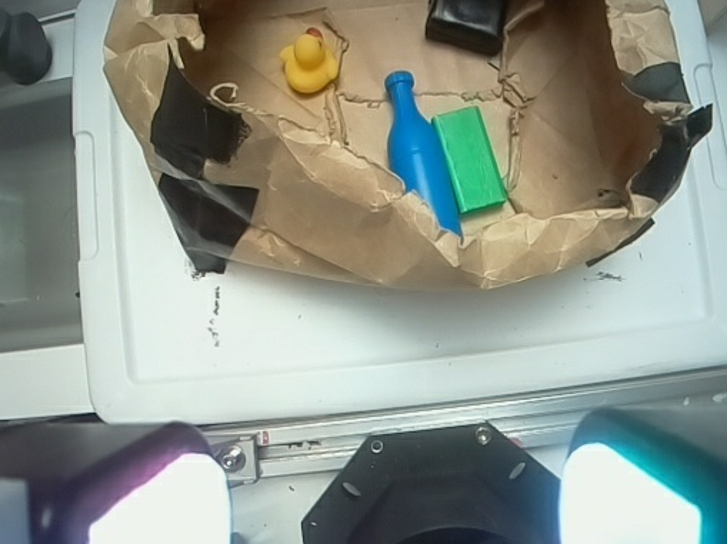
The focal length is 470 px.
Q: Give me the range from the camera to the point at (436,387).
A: 0.276 meters
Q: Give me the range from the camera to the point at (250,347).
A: 0.283 meters
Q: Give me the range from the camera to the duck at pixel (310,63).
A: 0.280 meters
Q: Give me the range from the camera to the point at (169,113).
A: 0.188 meters
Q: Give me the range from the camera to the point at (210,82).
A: 0.300 meters
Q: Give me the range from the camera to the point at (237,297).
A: 0.286 meters
